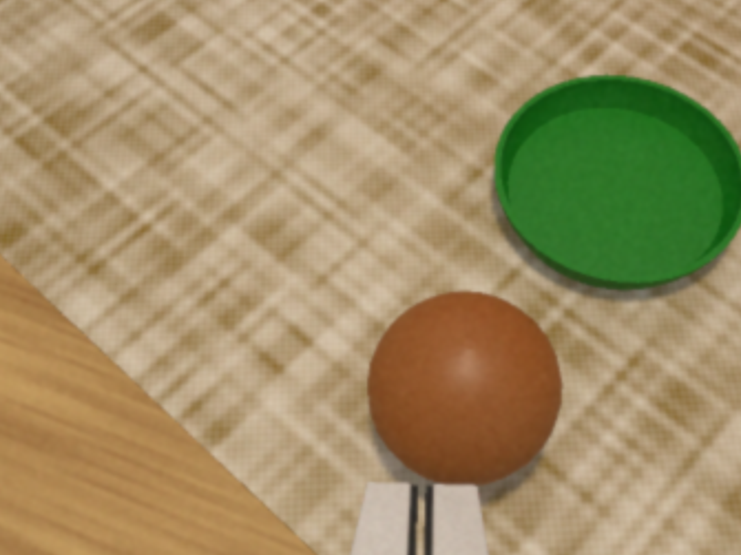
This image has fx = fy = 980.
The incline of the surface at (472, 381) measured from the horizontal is 21°.
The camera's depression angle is 59°.
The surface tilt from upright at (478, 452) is 27°.
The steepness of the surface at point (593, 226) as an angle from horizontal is 0°.
